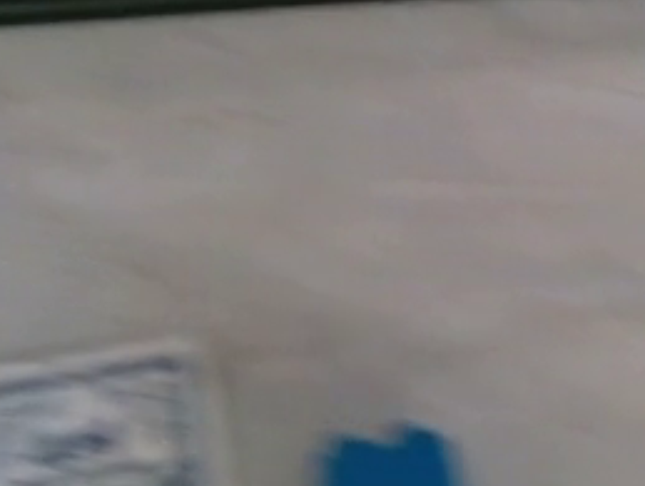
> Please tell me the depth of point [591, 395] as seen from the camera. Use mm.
I'd say 274 mm.
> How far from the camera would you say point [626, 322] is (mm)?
Estimated at 285 mm.
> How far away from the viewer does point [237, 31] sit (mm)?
Roughly 333 mm from the viewpoint.
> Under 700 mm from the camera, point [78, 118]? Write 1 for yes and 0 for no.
1
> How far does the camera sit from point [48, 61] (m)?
0.324 m from the camera.
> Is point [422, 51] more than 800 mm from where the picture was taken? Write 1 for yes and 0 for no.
0
